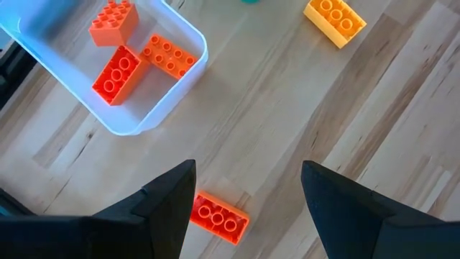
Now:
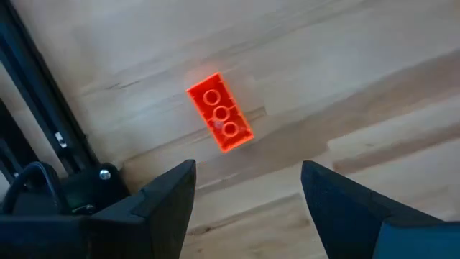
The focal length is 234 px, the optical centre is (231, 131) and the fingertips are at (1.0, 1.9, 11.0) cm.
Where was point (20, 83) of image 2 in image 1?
out of view
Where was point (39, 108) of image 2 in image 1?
out of view
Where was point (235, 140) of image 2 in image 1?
[239, 231]
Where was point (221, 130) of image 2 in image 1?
[224, 228]
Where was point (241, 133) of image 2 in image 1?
[239, 223]
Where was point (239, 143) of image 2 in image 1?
[242, 231]
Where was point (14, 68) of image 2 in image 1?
out of view
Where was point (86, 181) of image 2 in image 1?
out of view
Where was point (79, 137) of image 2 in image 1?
out of view
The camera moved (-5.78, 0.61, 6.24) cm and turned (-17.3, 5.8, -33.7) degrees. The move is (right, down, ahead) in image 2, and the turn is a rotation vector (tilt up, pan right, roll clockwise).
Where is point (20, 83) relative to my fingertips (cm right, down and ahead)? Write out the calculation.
In image 1: out of view, so can't triangulate
Depth by eye ≈ 19.3 cm
Right of the camera ≈ -17.7 cm
Down from the camera ≈ -4.0 cm
From the fingertips = (right, down, depth) - fingertips = (-17.7, -4.0, 19.3) - (1.0, 1.9, 11.0) = (-18.7, -5.9, 8.3) cm
Would the fingertips close on that exact spot? no
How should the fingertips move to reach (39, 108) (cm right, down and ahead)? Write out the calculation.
In image 1: out of view, so can't triangulate
Depth by eye ≈ 19.9 cm
Right of the camera ≈ -16.6 cm
Down from the camera ≈ -2.0 cm
From the fingertips = (right, down, depth) - fingertips = (-16.6, -2.0, 19.9) - (1.0, 1.9, 11.0) = (-17.6, -3.9, 8.9) cm
Would the fingertips close on that exact spot? no
